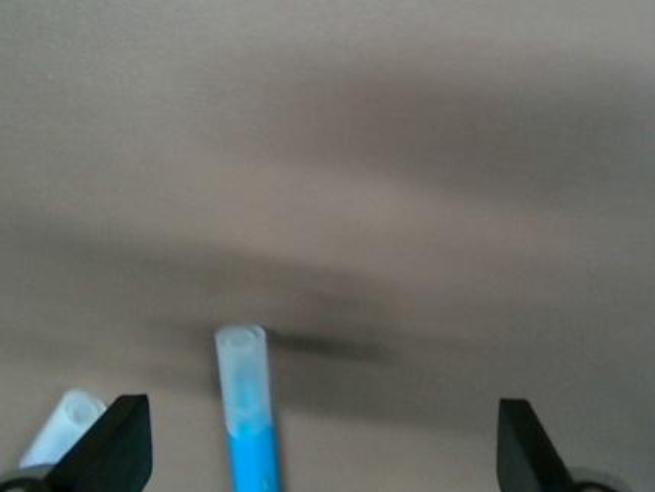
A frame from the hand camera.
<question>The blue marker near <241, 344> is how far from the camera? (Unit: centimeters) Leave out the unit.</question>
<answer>18.7</answer>
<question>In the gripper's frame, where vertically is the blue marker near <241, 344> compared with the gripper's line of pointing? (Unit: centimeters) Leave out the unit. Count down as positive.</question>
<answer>-1.0</answer>
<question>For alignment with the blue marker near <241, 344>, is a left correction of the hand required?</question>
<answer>Yes.</answer>
